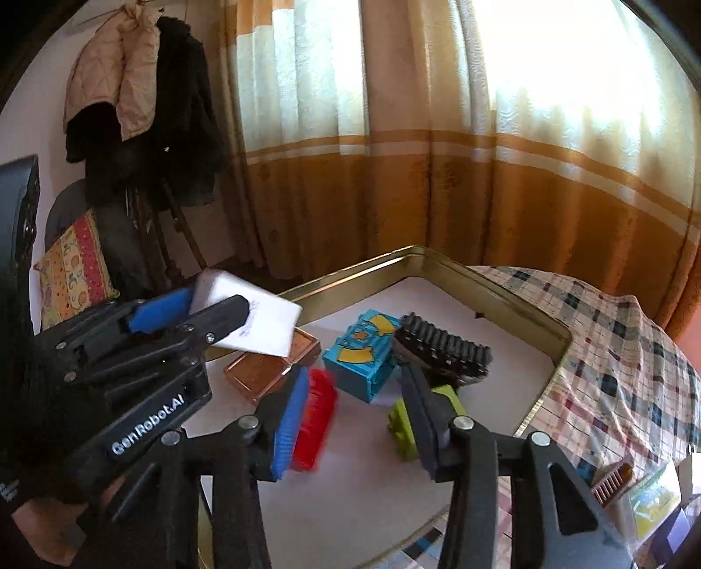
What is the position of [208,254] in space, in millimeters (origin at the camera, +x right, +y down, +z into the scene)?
(-929, -303, 1532)

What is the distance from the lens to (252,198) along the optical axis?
1.272 meters

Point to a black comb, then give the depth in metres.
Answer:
[442,345], 0.166 metres

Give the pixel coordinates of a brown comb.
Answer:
(609, 481)

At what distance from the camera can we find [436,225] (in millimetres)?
691

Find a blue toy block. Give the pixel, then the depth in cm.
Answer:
[363,350], 18.7 cm

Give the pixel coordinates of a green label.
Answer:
(653, 503)

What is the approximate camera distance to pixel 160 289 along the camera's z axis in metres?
1.090

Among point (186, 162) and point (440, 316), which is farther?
point (186, 162)

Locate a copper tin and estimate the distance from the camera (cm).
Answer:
(267, 367), 19.1 cm

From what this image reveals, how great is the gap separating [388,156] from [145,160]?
37.80 inches

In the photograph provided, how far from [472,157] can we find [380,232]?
1.021ft

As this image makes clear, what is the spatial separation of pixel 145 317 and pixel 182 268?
1499mm

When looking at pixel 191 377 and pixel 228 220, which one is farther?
pixel 228 220

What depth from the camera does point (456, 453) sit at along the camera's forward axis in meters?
0.065

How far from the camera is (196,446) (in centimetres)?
6.4

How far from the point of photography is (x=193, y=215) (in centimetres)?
126.8

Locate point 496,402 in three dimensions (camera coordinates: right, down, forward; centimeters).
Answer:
(10.7, 7.5, 17.2)

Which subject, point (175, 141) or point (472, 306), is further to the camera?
point (175, 141)

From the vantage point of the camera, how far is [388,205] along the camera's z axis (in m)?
0.658

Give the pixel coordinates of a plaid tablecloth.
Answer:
[622, 363]

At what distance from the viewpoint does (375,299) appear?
28.4cm

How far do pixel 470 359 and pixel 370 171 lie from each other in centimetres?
60.5
